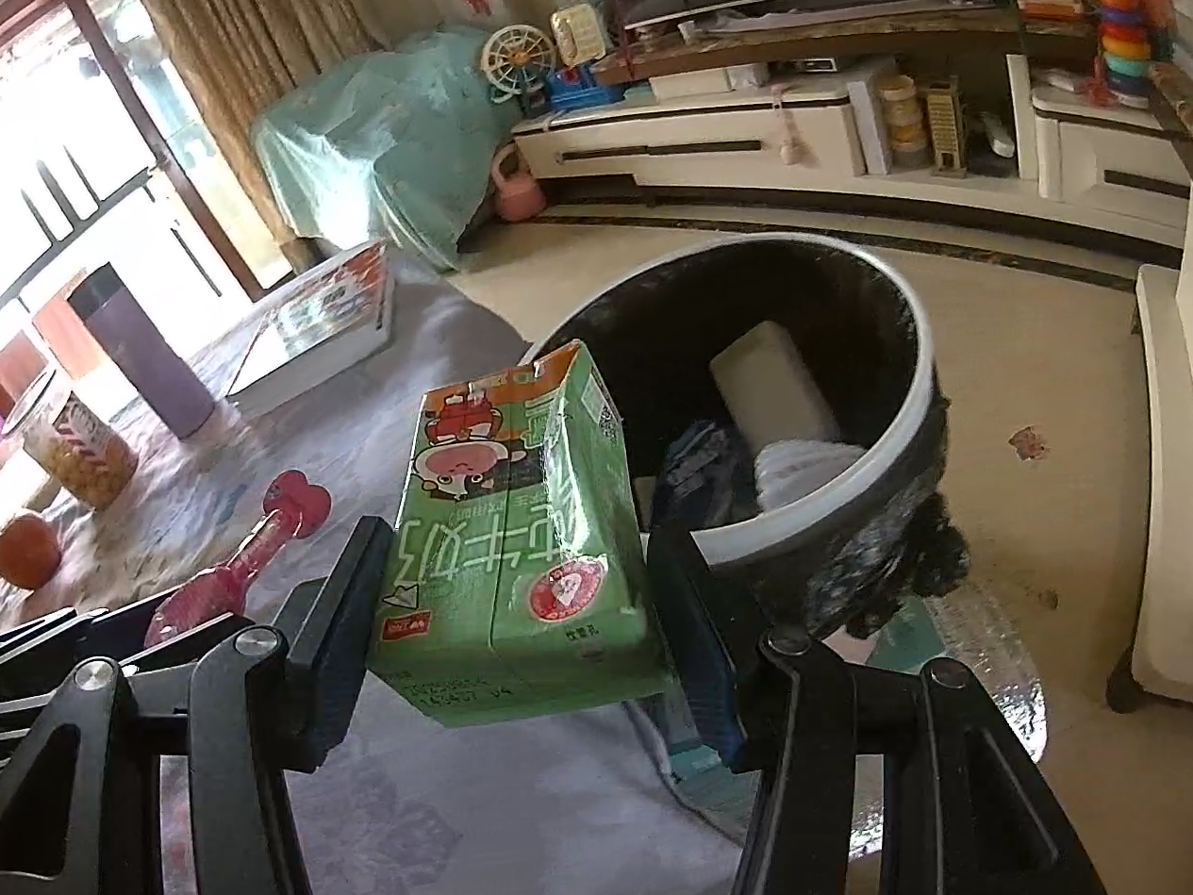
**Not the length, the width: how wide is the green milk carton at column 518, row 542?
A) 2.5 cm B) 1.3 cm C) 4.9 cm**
C) 4.9 cm

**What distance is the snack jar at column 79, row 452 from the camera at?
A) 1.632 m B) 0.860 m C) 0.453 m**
C) 0.453 m

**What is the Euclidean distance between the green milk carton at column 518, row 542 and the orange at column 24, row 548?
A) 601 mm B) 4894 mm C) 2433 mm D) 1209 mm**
A) 601 mm

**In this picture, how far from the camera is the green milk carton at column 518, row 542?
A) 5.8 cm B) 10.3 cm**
B) 10.3 cm

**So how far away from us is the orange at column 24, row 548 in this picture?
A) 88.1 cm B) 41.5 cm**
B) 41.5 cm

